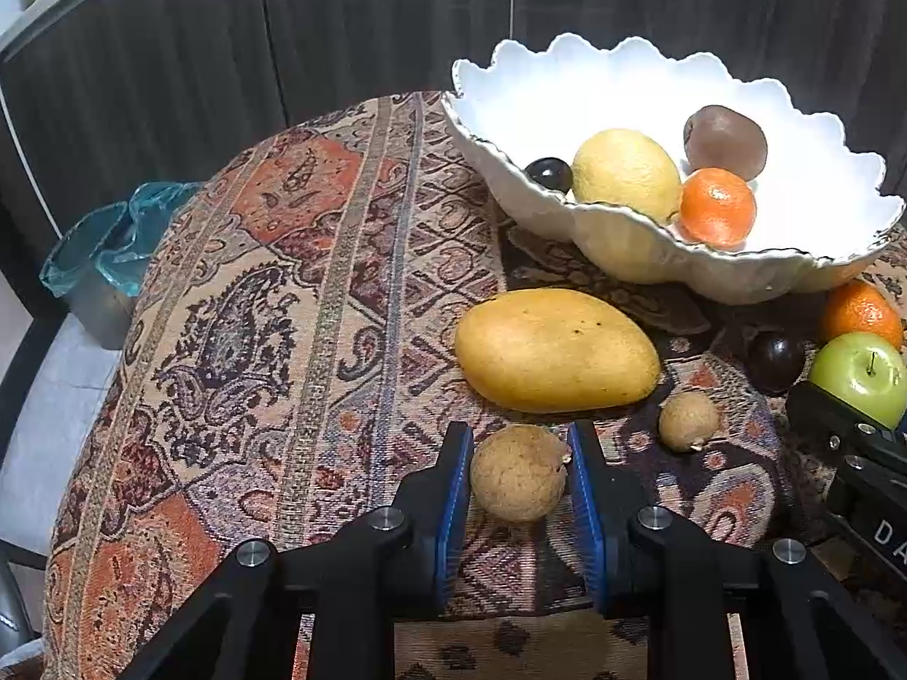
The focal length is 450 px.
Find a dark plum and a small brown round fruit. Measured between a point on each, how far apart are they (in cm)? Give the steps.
Dark plum: at (549, 172), depth ≈ 21.1 cm
Small brown round fruit: at (518, 473), depth ≈ 10.5 cm
Offset in the image plane ≈ 11.0 cm
Depth offset = 21.1 - 10.5 = 10.6 cm
Total distance = √(offset in the image plane² + depth offset²) = √(11.0² + 10.6²) = 15.3 cm
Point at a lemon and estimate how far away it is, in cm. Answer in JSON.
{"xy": [625, 174], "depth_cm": 20.0}
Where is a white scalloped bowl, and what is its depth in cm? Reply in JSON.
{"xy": [803, 262], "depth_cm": 14.2}
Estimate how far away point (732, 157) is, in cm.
25.6
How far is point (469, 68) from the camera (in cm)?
25.5
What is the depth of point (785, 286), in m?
0.162
